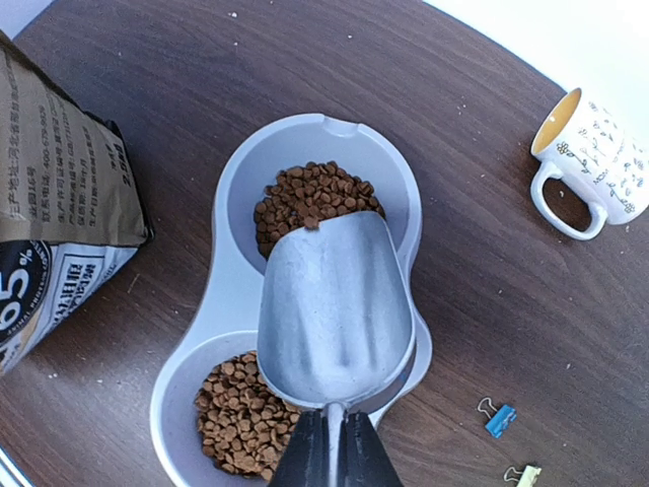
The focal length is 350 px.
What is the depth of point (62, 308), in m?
0.171
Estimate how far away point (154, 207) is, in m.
0.264
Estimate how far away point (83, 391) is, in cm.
21.7
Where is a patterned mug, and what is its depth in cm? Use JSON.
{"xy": [582, 147], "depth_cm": 23.5}
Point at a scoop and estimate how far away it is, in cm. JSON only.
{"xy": [337, 339], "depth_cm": 11.2}
